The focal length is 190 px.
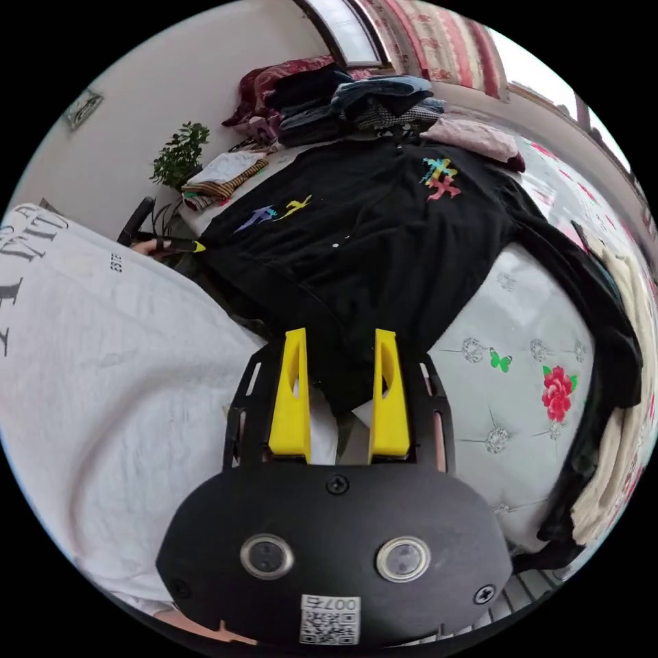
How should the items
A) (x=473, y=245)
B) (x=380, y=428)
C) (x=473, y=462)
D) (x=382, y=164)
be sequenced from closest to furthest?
(x=380, y=428), (x=473, y=462), (x=473, y=245), (x=382, y=164)

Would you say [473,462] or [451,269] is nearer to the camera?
[473,462]

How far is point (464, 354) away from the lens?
0.694ft

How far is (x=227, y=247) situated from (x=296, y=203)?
211mm

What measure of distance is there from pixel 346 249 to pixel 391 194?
183 mm

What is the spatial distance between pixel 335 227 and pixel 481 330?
303mm

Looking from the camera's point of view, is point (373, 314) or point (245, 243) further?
point (245, 243)

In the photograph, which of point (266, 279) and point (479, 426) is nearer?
point (479, 426)

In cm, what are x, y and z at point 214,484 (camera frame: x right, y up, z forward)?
(-3.5, -4.5, 4.2)

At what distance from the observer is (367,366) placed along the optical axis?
0.751ft

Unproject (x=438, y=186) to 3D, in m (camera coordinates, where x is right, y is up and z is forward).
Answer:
(0.241, 0.330, 0.309)

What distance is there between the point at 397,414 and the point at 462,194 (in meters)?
0.47

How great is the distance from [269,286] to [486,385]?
36.5cm

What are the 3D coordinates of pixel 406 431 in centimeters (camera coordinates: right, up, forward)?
(2.8, -3.5, 6.2)

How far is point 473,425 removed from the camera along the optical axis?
0.587 ft

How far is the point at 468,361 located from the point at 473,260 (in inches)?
6.20

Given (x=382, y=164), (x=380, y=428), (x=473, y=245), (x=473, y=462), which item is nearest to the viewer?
(x=380, y=428)

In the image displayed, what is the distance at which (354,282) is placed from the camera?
0.28 meters

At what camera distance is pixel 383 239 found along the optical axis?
0.963 ft

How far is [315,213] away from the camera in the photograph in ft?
1.20

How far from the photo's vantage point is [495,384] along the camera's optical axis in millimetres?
186

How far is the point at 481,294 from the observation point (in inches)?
9.00

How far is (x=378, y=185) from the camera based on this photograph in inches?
13.79
